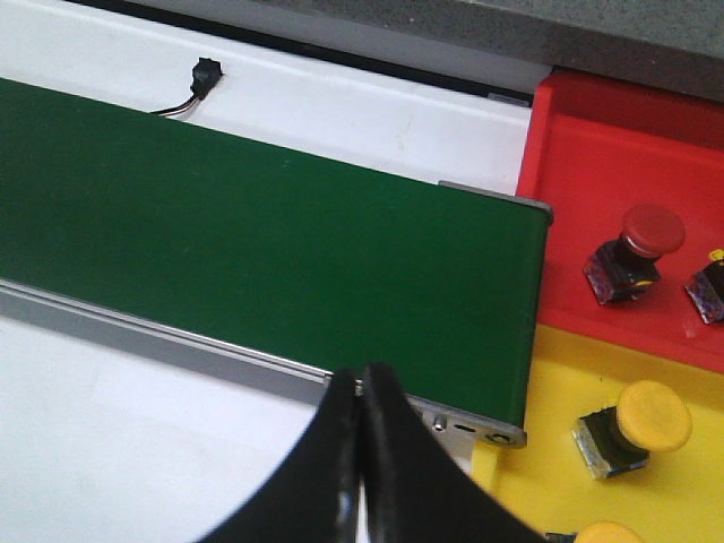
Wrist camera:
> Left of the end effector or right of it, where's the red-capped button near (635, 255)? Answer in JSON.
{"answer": "right"}
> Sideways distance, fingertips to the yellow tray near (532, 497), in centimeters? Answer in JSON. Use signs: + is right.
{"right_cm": 10.0}
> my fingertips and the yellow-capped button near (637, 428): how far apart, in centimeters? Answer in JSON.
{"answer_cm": 22.7}
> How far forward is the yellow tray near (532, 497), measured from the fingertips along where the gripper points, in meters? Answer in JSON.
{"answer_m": 0.169}
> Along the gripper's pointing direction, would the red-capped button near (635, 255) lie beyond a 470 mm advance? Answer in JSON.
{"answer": false}
